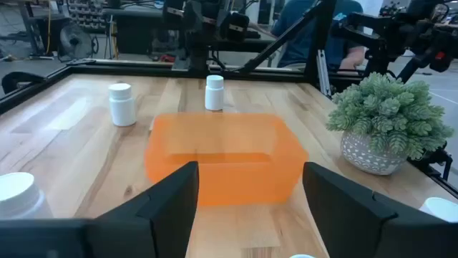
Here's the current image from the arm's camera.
1. In the sentence 'the bottle at column 122, row 99 is ___ than the orange basket at column 250, row 155', which word makes the sentence false, bigger or smaller?
bigger
2. If a slot were just wide enough for the orange basket at column 250, row 155 to pass through, could the bottle at column 122, row 99 pass through it too?
yes
3. Moving the bottle at column 122, row 99 which way, left or right, would make it less off-centre in the picture?
right
